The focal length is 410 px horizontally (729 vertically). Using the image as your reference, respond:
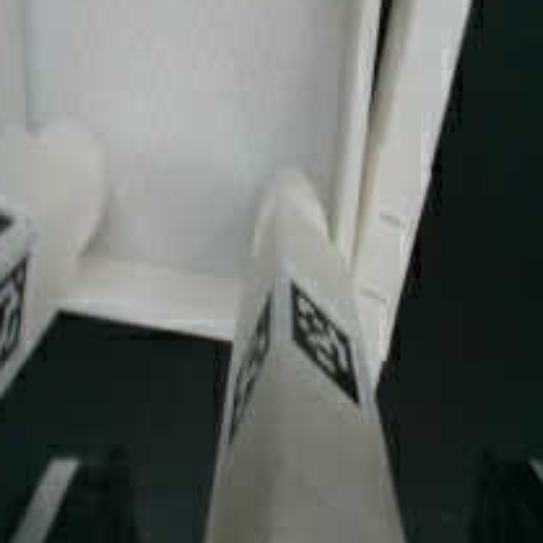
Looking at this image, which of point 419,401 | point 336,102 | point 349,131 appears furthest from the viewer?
point 419,401

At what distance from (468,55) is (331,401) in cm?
13.6

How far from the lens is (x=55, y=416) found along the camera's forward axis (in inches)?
8.77

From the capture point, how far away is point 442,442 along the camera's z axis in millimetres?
224

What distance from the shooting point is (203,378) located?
218mm

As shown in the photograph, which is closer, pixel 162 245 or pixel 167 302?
pixel 167 302

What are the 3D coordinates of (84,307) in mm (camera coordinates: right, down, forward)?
(-79, 9, 176)

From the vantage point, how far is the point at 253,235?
0.650 feet

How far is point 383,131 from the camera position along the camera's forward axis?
164 mm

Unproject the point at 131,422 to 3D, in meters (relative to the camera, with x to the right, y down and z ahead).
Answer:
(-0.076, 0.046, 0.223)

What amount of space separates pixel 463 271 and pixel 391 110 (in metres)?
0.074

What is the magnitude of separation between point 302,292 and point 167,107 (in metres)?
0.100

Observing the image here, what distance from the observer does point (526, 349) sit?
0.693ft

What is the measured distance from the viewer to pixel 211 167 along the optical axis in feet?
0.630

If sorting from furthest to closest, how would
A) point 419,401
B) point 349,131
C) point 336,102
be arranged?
point 419,401 → point 336,102 → point 349,131

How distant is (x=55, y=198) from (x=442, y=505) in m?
0.213

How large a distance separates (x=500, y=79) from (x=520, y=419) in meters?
0.106

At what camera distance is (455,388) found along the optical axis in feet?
0.710

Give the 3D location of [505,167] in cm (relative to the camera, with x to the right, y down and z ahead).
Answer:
(11.0, -2.7, 19.2)

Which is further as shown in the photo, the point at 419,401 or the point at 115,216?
the point at 419,401

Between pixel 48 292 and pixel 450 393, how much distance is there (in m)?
0.191

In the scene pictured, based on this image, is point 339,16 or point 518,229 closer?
point 339,16

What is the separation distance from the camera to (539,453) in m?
0.225
